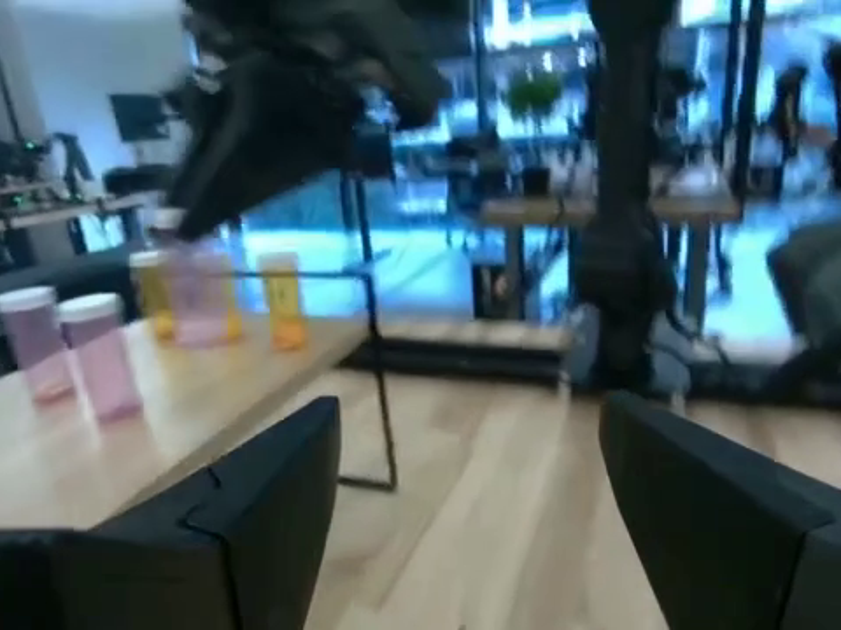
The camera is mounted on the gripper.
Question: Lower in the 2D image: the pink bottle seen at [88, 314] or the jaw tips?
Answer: the jaw tips

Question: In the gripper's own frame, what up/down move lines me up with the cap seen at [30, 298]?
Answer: down: 36 mm

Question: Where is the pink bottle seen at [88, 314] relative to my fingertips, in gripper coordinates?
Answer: left: 168 mm; down: 34 mm; forward: 159 mm

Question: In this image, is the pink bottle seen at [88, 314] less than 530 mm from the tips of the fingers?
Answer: yep

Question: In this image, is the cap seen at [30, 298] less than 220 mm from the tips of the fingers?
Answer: nope

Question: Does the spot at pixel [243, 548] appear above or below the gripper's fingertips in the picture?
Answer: below

